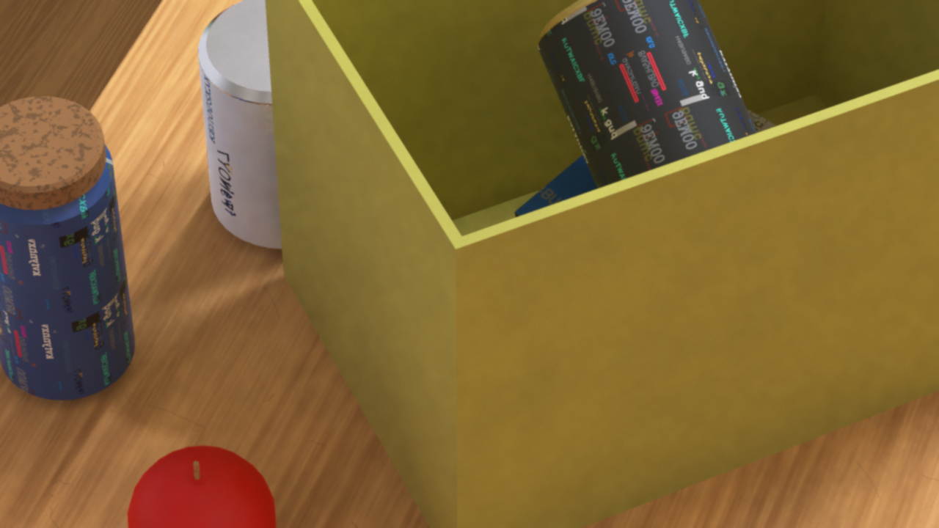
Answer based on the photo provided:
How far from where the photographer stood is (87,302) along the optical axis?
56.24 inches

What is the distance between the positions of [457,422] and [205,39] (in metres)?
0.261

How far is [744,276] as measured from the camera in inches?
53.10

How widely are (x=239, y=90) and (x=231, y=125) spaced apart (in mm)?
24

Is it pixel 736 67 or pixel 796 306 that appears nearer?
pixel 796 306

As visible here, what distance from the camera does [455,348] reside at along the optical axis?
1.295 meters

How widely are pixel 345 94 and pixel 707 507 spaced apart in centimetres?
26.9

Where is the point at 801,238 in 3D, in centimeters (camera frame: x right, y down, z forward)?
(14.3, -1.1, 134.8)

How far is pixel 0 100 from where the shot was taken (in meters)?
2.795

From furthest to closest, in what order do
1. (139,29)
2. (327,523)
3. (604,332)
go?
1. (139,29)
2. (327,523)
3. (604,332)

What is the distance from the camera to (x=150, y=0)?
2881 millimetres

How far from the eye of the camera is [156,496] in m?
1.372

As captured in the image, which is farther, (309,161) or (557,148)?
(557,148)

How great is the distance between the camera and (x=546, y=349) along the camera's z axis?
52.07 inches

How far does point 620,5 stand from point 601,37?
0.052ft

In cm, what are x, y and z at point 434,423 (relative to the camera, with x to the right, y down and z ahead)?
(-1.5, 6.9, 136.4)

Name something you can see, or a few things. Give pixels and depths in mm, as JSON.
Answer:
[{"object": "jar", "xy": [60, 253], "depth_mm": 1398}]

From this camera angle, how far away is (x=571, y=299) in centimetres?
130.6
